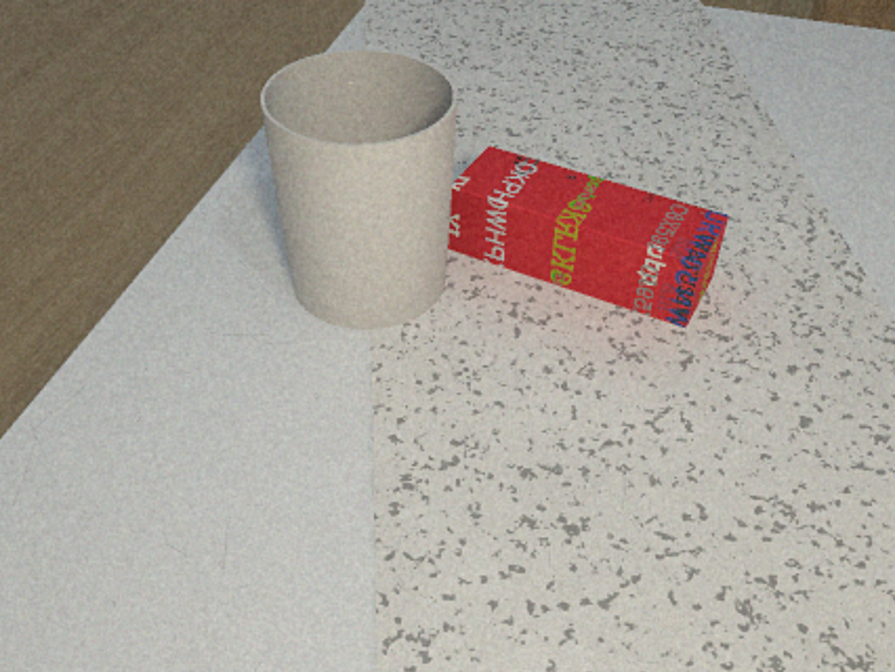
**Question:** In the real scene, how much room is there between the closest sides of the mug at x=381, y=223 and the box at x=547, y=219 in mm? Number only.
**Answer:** 7

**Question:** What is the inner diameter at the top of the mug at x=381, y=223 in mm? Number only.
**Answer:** 79

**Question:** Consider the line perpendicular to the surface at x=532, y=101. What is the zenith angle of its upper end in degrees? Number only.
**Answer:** 0

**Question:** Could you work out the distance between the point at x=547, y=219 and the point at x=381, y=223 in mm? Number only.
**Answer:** 88

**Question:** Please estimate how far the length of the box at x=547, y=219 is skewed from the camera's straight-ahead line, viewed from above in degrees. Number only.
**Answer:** 63

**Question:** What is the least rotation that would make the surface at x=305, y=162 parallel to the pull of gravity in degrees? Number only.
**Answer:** 2

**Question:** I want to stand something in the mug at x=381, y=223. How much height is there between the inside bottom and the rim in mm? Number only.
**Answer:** 93

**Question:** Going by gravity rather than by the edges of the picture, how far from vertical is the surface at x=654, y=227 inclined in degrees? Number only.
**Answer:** 90

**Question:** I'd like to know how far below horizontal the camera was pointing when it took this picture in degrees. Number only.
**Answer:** 42

